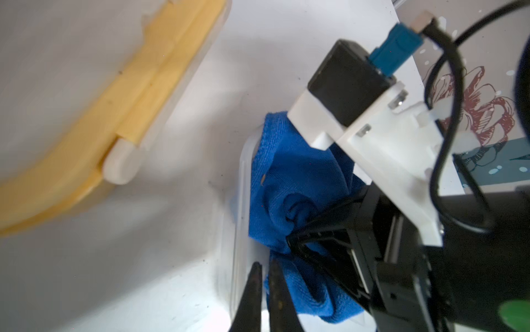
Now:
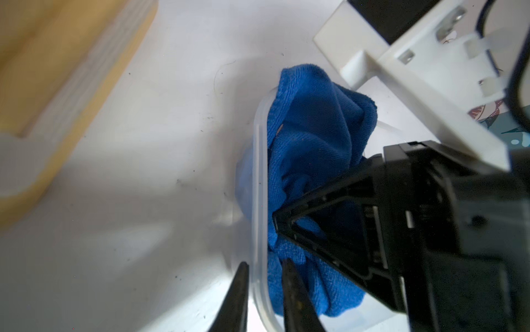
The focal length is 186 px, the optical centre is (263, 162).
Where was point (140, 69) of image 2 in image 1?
[185, 91]
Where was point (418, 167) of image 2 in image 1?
moved
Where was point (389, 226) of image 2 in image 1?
moved
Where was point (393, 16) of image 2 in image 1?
moved
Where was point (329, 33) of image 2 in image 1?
moved
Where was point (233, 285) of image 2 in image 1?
on the gripper
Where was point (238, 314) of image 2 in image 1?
on the gripper
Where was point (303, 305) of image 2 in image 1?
on the gripper
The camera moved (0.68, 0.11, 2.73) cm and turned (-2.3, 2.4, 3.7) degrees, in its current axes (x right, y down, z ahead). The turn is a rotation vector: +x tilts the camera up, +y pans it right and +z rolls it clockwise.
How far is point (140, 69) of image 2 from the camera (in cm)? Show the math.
In image 1: (185, 91)
Lens distortion: small, but non-square pixels can throw off triangulation
Estimated depth ≈ 12.8 cm
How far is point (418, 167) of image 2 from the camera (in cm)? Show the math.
In image 1: it moved, so can't triangulate
Estimated depth ≈ 8.3 cm
